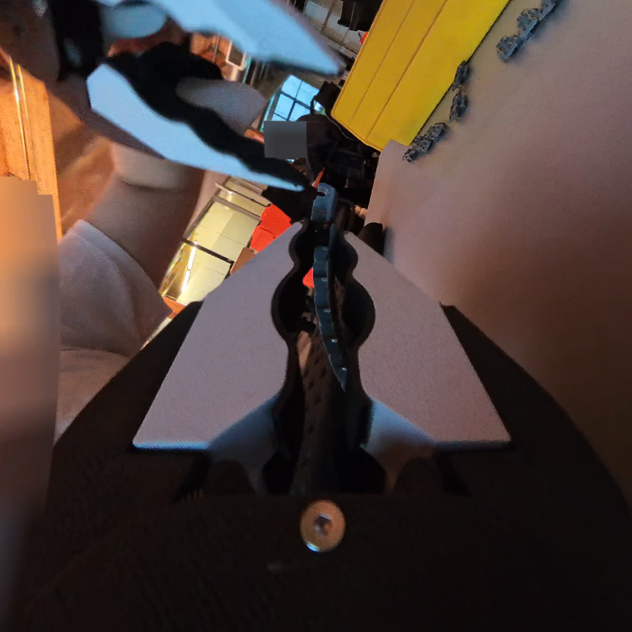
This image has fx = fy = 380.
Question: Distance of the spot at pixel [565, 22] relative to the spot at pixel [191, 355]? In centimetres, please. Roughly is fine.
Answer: about 27 centimetres

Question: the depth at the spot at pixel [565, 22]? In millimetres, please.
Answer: about 194 millimetres

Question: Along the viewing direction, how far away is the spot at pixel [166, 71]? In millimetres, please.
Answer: about 151 millimetres

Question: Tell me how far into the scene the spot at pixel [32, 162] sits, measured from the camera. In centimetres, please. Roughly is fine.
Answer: about 349 centimetres

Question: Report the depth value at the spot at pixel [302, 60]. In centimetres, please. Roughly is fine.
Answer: about 10 centimetres

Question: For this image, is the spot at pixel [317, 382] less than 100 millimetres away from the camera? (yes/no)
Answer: no

